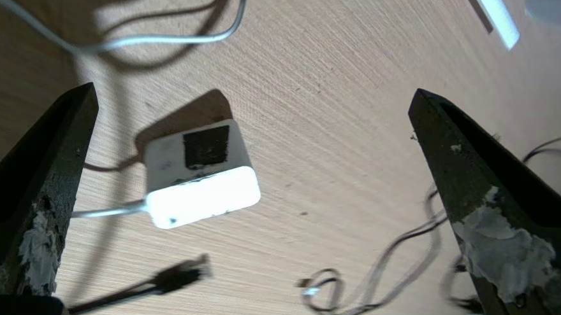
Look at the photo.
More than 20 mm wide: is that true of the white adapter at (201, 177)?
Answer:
yes
